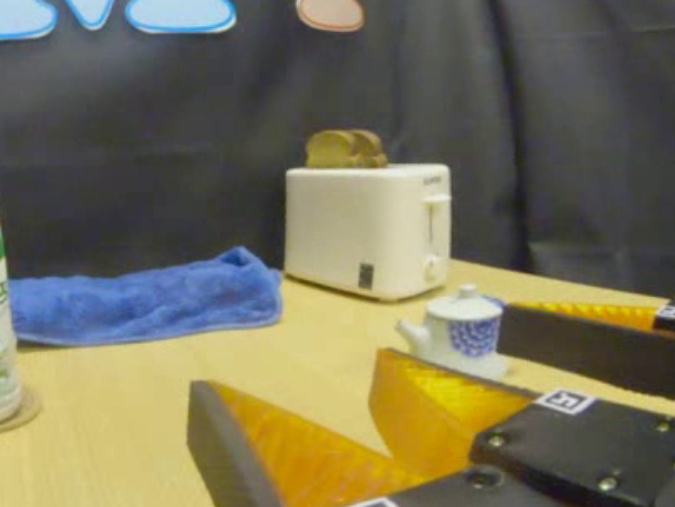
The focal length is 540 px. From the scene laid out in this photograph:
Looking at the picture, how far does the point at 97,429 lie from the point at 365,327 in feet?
1.021

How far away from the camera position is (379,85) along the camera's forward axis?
869 mm

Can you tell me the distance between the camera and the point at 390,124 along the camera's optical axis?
90.1 cm

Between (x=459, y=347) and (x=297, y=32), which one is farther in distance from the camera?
(x=297, y=32)

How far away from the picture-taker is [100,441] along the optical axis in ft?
1.049

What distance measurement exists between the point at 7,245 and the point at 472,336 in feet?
1.792

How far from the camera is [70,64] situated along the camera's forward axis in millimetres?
558

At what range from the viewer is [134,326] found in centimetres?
51.4

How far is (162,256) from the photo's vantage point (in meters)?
0.704

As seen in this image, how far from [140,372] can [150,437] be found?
11.6 centimetres

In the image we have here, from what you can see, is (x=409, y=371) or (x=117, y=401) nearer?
(x=409, y=371)

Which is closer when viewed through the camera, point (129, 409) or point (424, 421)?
point (424, 421)

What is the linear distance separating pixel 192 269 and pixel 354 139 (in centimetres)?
27.3

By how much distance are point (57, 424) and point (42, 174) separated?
0.394m

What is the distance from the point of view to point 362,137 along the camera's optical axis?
2.259ft

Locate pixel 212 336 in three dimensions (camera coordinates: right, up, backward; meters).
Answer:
(-0.124, -0.096, -0.544)

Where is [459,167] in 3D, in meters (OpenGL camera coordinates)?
(0.232, 0.157, -0.960)

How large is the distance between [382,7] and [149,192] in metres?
0.542

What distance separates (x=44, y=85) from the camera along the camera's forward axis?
1.792ft

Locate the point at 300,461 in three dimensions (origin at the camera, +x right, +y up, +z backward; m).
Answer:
(-0.003, -0.050, -0.109)

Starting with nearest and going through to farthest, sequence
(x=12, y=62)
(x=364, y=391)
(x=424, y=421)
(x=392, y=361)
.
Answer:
1. (x=424, y=421)
2. (x=392, y=361)
3. (x=364, y=391)
4. (x=12, y=62)

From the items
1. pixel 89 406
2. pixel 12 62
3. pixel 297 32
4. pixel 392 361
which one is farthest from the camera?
pixel 297 32

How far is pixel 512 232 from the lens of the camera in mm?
990
